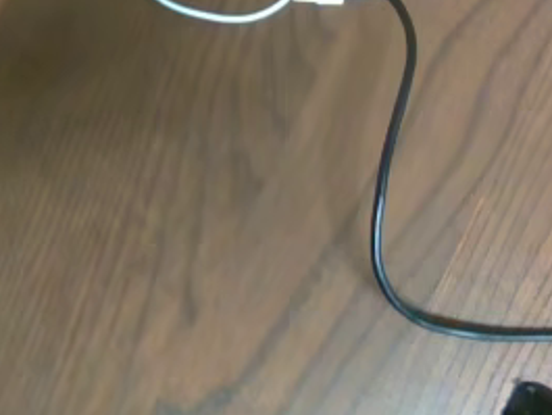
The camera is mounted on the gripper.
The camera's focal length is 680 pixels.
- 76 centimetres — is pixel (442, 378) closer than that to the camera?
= Yes
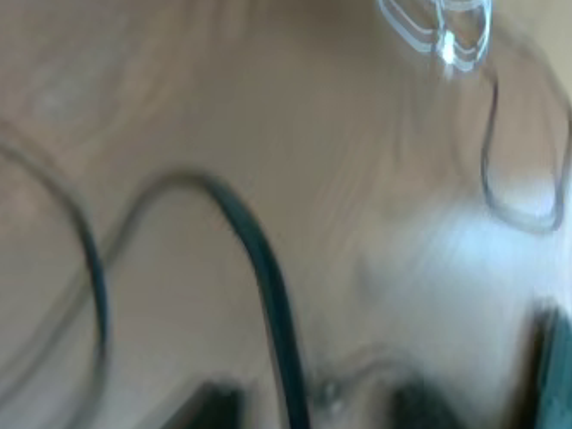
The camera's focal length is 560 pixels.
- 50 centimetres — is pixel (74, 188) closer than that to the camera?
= Yes
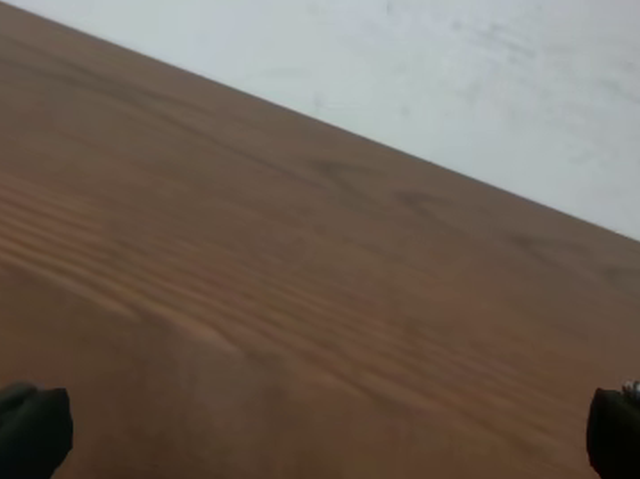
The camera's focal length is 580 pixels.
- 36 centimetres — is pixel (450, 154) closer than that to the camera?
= No
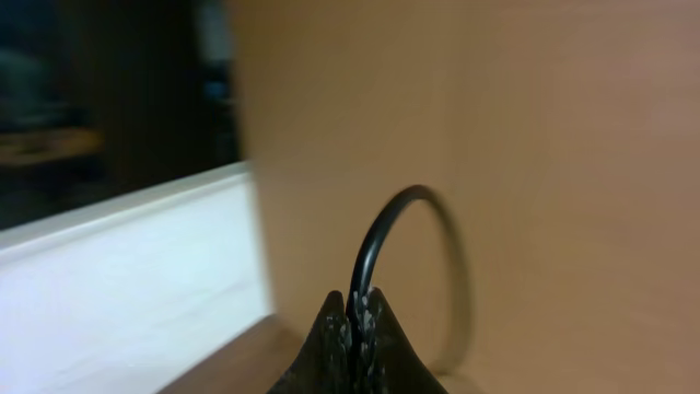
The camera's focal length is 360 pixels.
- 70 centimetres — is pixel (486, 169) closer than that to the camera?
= Yes
